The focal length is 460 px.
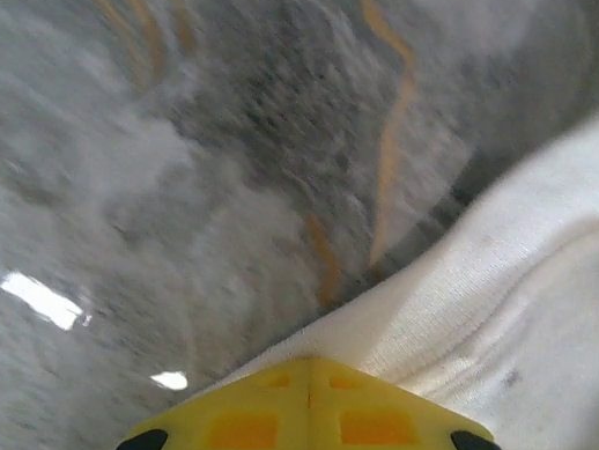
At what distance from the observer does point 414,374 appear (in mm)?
93

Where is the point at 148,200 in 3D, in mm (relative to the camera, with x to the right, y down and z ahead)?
(-26, -4, 79)

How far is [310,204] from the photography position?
83 mm

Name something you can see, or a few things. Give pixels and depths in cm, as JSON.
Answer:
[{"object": "hem", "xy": [482, 283], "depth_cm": 8.9}]

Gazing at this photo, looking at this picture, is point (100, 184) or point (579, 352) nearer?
point (100, 184)

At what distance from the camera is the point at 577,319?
0.10 m

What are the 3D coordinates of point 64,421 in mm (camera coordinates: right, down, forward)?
(-47, 39, 91)

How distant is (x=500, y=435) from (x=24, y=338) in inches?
4.09

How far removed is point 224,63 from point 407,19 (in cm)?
3.1

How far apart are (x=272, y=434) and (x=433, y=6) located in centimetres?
7.4

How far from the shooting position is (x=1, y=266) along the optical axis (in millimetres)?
80

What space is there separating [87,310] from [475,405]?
83 millimetres

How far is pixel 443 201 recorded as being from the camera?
0.09 m

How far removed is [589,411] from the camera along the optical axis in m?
0.11

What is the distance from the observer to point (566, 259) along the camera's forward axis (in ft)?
0.30

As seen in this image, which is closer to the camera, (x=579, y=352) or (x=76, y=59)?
(x=76, y=59)

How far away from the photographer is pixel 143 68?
0.237 feet
